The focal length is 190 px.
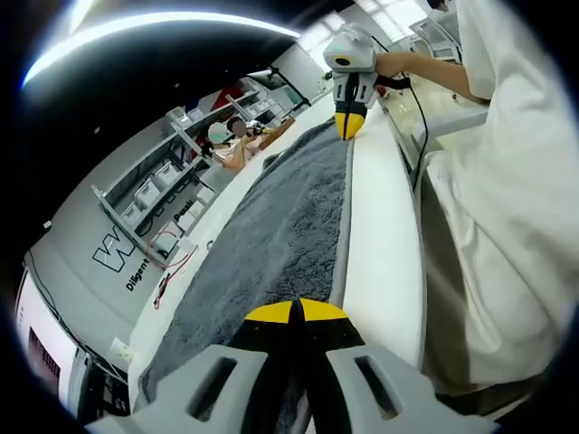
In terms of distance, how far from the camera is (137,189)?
2.056 m

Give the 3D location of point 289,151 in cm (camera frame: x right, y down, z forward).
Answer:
(-0.9, -17.4, 49.1)

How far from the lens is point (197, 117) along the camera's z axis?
8.504 feet

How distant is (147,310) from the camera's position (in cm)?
57.3

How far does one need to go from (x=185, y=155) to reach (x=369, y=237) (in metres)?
3.448

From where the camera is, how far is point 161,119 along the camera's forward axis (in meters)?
2.578

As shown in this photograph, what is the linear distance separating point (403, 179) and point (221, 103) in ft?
15.735

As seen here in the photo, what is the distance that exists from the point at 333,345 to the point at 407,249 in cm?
7.5

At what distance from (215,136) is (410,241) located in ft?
6.079

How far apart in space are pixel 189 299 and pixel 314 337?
29.9cm

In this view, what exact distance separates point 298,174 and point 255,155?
1353mm

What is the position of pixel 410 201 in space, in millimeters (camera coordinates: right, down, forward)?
(88, -12, 125)

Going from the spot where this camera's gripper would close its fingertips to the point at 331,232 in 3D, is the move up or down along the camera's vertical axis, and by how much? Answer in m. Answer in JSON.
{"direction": "up", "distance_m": 0.037}

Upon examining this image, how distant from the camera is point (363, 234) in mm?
138

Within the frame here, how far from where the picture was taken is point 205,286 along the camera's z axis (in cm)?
26.6

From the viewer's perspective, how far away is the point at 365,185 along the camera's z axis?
0.180 m

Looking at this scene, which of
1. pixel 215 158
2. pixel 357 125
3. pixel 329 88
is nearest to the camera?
pixel 357 125

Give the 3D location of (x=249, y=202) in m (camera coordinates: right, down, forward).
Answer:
(-0.100, -0.033, 0.427)

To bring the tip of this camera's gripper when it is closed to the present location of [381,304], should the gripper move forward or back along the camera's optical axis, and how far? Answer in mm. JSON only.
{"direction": "back", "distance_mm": 34}

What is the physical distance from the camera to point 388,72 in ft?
0.736

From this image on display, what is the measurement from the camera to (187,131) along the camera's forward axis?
8.082 feet

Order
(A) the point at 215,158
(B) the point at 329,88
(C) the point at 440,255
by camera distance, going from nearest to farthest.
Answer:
1. (C) the point at 440,255
2. (A) the point at 215,158
3. (B) the point at 329,88

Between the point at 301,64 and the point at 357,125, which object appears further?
the point at 301,64

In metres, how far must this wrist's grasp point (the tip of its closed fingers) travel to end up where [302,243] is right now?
0.057

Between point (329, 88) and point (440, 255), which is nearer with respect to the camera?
point (440, 255)

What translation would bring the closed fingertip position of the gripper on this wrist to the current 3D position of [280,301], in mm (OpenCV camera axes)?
(-7, 14, 12)

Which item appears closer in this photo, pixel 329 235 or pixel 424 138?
pixel 329 235
